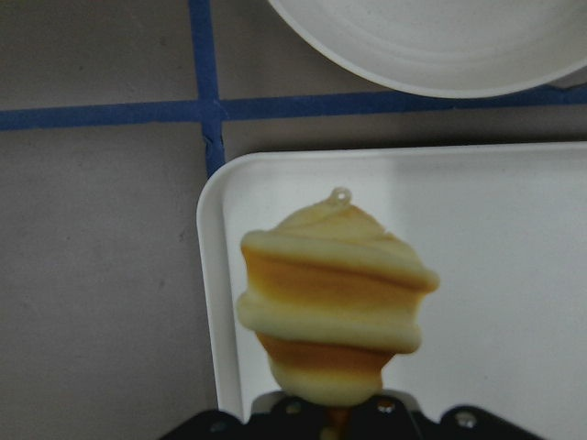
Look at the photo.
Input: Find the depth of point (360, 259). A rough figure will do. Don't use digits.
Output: Twelve centimetres
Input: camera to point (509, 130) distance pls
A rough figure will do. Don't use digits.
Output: Twenty centimetres
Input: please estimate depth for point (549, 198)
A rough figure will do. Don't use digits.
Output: Twenty-one centimetres
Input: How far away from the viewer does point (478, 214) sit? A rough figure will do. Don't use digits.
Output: Twenty-one centimetres
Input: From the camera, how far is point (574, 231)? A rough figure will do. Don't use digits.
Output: Twenty-one centimetres
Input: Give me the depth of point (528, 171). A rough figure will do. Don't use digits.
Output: Twenty-one centimetres
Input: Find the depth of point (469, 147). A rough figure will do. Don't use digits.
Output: Nineteen centimetres
